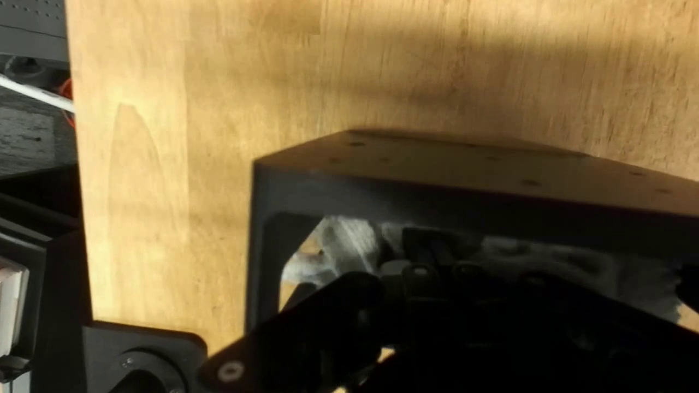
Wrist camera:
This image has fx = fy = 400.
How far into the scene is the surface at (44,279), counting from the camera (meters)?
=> approx. 0.750 m
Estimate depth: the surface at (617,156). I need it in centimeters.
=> approx. 20.6 cm
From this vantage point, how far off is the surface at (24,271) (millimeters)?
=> approx. 731 mm
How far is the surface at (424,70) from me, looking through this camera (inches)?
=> approx. 8.2 in
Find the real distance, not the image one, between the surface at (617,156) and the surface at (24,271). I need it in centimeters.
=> approx. 91.4 cm
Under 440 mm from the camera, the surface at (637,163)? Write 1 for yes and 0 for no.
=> 1
